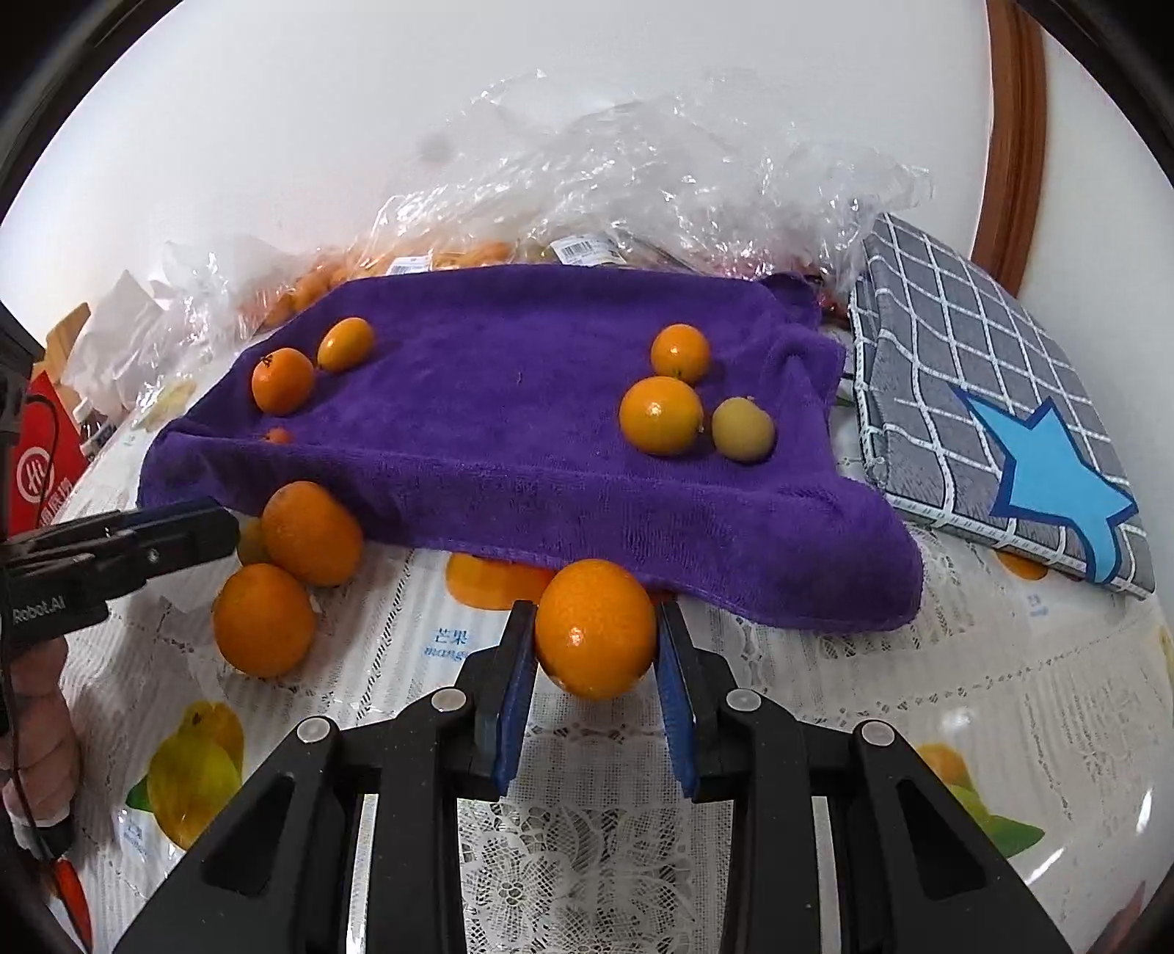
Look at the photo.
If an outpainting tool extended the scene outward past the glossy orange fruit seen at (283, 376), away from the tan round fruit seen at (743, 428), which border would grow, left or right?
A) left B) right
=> A
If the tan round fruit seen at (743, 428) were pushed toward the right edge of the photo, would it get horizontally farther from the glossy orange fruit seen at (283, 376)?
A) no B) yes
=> B
